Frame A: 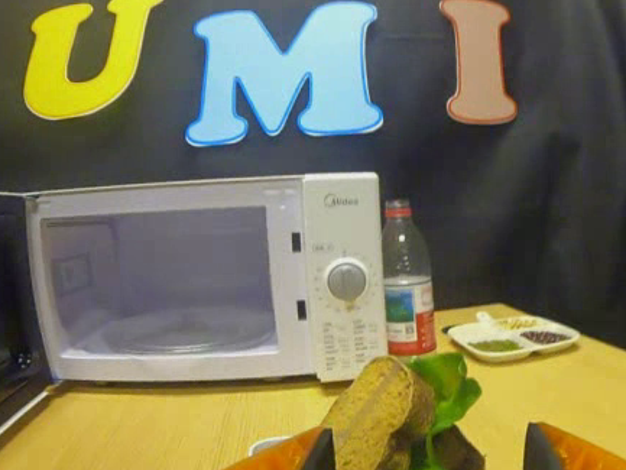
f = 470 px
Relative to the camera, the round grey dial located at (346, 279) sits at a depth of 47.0 cm.
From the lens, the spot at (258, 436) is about 37.8 cm away.
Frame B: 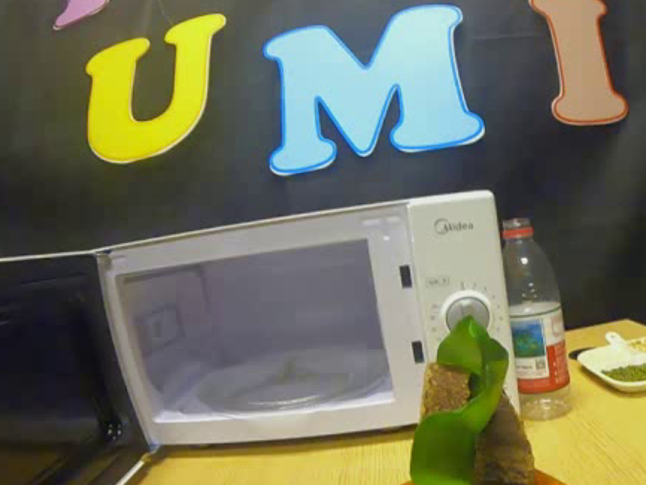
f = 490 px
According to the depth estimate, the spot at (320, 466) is 40.8 cm from the camera.
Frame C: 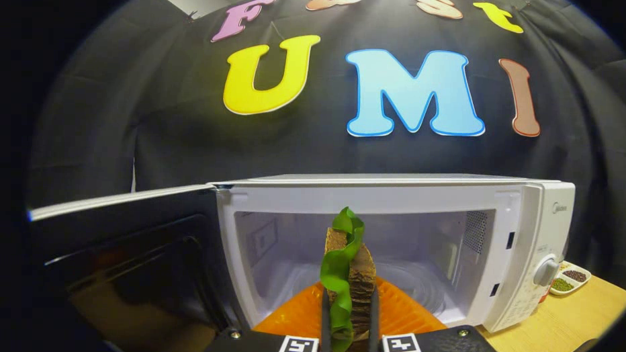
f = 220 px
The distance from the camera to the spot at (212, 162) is 62.3 cm.
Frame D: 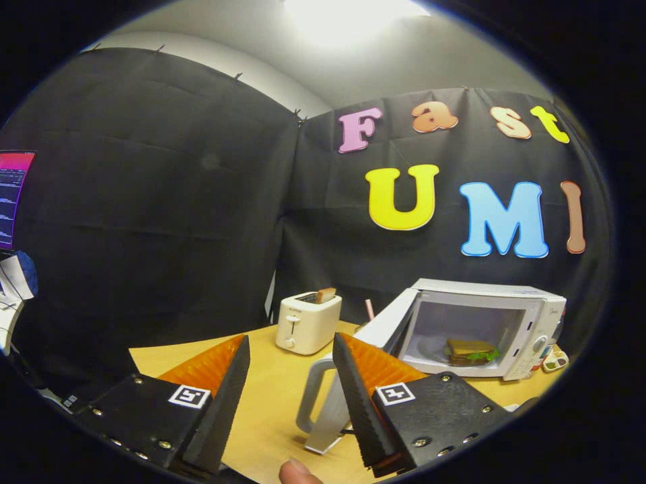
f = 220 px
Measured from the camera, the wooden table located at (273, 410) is 28.2 cm away.
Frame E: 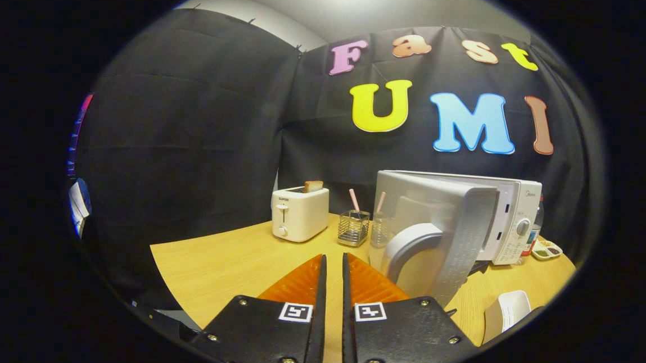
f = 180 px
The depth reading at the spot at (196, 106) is 67.4 cm.
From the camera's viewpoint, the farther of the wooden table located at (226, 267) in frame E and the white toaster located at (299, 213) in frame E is the white toaster.
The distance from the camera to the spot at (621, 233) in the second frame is 71.3 cm.
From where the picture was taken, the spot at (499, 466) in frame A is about 27.8 cm away.
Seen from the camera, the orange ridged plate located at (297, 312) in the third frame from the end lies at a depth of 9.0 cm.
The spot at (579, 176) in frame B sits 72.5 cm from the camera.
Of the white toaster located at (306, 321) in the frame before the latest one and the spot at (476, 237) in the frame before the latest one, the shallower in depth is the white toaster located at (306, 321) in the frame before the latest one.
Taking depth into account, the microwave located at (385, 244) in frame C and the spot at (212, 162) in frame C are 54.5 cm apart.
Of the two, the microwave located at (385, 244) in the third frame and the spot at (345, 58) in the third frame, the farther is the spot at (345, 58) in the third frame.
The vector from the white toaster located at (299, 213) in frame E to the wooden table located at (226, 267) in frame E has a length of 27.1 cm.
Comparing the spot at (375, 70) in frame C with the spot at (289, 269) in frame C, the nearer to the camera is the spot at (289, 269) in frame C.
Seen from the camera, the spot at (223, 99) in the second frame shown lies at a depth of 83.6 cm.
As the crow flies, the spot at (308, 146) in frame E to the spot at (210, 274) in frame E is 85.6 cm.
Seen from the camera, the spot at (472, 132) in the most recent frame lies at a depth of 52.5 cm.
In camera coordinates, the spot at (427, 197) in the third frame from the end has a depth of 16.8 cm.
